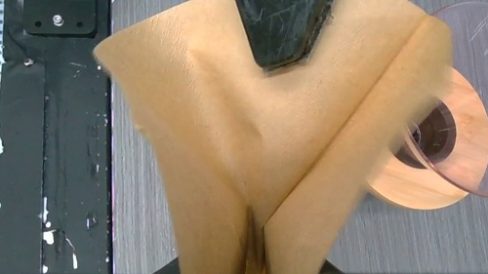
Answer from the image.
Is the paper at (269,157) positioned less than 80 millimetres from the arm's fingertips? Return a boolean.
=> True
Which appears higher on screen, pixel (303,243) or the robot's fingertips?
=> The robot's fingertips
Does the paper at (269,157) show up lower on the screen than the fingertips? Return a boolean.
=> False
